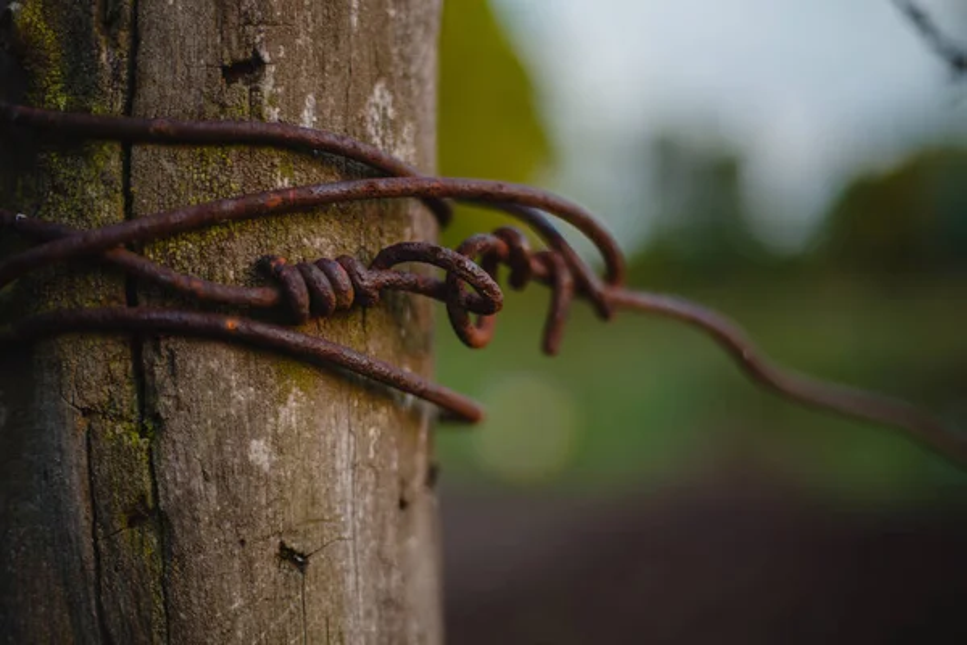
Quick one: depth of the twisted wire knot? Reply in plain English.
=> Maybe 8.0 inches.
